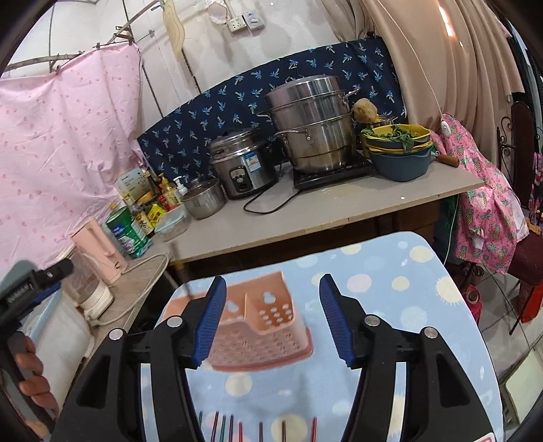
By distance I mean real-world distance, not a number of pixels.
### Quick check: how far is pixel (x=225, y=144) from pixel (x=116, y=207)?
25 inches.

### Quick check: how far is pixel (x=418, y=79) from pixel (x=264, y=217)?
36 inches.

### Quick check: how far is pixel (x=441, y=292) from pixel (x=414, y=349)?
13 inches.

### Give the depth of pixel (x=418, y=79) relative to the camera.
23 inches.

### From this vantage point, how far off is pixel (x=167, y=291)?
26 inches.

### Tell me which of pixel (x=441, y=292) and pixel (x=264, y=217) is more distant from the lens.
Pixel (x=264, y=217).

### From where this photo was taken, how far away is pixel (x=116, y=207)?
33 inches.

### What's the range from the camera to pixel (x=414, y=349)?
2 inches.

